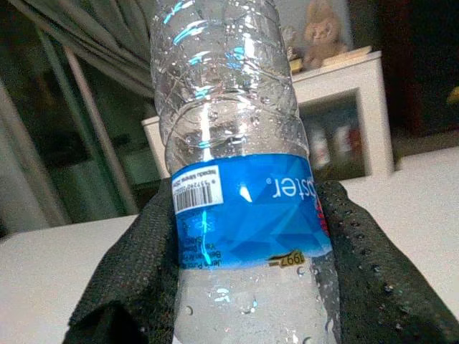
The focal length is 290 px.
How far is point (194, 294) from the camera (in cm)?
6.9
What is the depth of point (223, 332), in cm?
6.8
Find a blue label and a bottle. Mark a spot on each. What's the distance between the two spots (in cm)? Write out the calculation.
Blue label: pixel (249, 211), depth ≈ 6.8 cm
Bottle: pixel (259, 282), depth ≈ 6.8 cm
Difference across the image ≈ 1.7 cm
Depth difference = 6.8 - 6.8 = 0.0 cm
Straight-line distance = sqrt(difference across the image^2 + depth difference^2) = sqrt(1.7^2 + 0.0^2) = 1.7 cm
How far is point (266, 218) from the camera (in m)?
0.069
